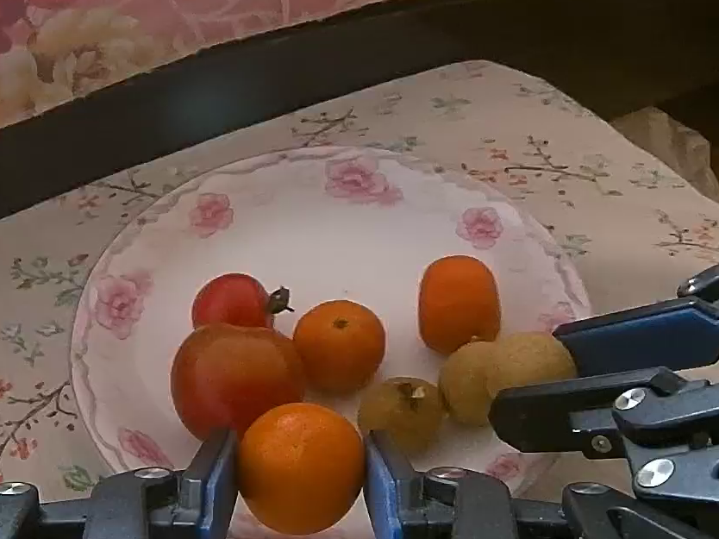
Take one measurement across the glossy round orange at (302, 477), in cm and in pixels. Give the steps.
Physical span ≈ 3.0 cm
Edge pixels: (302, 403), (302, 535)
Span in the image = 535 − 403 = 132 px
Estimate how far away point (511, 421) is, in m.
0.154
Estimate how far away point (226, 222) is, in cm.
27.3
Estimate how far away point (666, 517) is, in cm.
8.4
